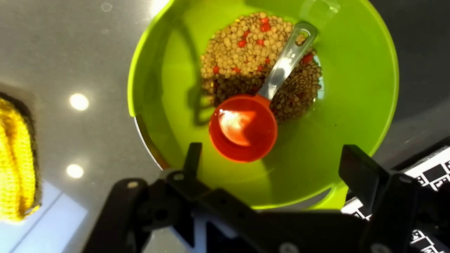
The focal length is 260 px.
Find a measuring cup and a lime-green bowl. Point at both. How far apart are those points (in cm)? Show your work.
Measuring cup: at (243, 121), depth ~ 23.6 cm
Lime-green bowl: at (347, 118), depth ~ 22.0 cm
Difference in the image plane ~ 8.8 cm
Depth difference = 23.6 - 22.0 = 1.6 cm
Distance = sqrt(difference in the image plane**2 + depth difference**2) = sqrt(8.8**2 + 1.6**2) = 8.9 cm
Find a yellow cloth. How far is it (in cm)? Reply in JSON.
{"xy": [18, 176], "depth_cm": 31.0}
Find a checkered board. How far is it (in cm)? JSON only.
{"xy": [430, 172], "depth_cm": 28.2}
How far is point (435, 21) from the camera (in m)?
0.237
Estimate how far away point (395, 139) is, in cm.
28.6
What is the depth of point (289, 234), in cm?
7.4
